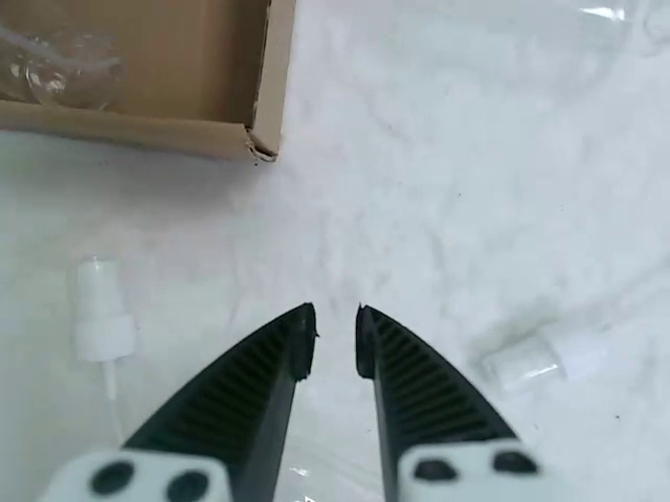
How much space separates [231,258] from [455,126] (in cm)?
10.8

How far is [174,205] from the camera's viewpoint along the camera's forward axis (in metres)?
0.199

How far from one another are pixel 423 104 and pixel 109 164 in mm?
133

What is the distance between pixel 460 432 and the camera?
0.086 metres

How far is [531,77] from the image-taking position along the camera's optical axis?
0.191 metres

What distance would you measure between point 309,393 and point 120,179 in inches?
4.76

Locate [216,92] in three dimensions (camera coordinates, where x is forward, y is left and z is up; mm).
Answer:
(196, 53, 66)

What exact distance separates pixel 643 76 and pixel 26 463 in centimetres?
30.7

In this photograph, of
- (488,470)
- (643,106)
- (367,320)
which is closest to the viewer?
(488,470)

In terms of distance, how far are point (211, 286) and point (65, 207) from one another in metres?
0.070

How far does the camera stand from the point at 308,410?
202mm

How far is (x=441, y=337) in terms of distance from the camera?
0.653 feet

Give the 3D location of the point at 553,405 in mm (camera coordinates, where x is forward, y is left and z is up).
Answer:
(199, -88, -65)

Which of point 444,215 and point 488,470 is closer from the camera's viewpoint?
point 488,470

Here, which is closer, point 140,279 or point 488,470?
point 488,470

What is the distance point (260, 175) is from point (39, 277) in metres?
0.105

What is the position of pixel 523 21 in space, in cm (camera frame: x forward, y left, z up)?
(18.9, -7.2, 9.2)

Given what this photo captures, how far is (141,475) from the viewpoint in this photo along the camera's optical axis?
0.072 m

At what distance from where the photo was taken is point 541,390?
0.199 metres

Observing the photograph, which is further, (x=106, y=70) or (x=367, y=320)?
(x=106, y=70)

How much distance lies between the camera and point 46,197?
0.201 metres

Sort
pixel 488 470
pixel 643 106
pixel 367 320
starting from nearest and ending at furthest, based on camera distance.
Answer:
pixel 488 470 → pixel 367 320 → pixel 643 106

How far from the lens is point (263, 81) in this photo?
0.155 meters
